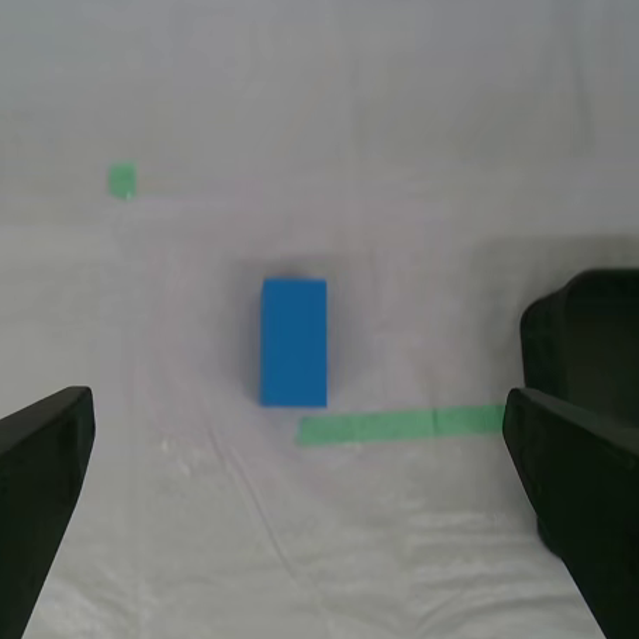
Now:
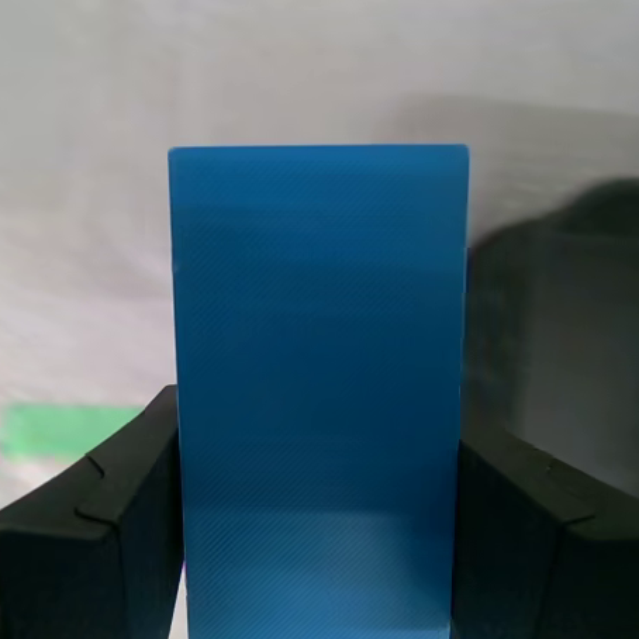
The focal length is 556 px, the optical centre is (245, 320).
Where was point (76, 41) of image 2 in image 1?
[313, 237]
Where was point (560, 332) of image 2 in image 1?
[583, 353]
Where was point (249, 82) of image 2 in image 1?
[398, 245]
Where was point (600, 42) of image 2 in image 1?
[568, 204]
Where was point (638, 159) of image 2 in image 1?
[602, 257]
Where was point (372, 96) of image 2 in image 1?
[459, 244]
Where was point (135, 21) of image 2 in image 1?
[340, 224]
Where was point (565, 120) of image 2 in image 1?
[559, 243]
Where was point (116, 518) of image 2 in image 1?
on the gripper
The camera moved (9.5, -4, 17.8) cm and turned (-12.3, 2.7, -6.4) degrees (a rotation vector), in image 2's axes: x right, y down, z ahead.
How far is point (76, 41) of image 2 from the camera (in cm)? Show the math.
Same point in image 1: (313, 237)
Lens distortion: small
Without the rotation = (313, 237) rotated by (12.3, -2.7, 6.4) degrees = (306, 117)
Disparity in x = 306 - 76 = 230 px
Pixels from centre = 306 - 245 = 61 px
Depth = (focal length * move right - pixels from centre * move ahead) / disparity = (556 * 9.5 - 61 * 17.8) / 230 = (5282 - 1085.8) / 230 = 4196.2 / 230 = 18.2 cm
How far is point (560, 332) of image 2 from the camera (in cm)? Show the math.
Same point in image 1: (583, 353)
Lens distortion: small
Without the rotation = (583, 353) rotated by (12.3, -2.7, 6.4) degrees = (550, 269)
Disparity in y = 269 - 332 = -63 px
Pixels from centre = 269 - 320 = -51 px
Depth = (focal length * move down - pixels from centre * move ahead) / disparity = (556 * (-4) - (-51) * 17.8) / (-63) = (-2224 - (-907.8)) / (-63) = -1316.2 / (-63) = 20.9 cm
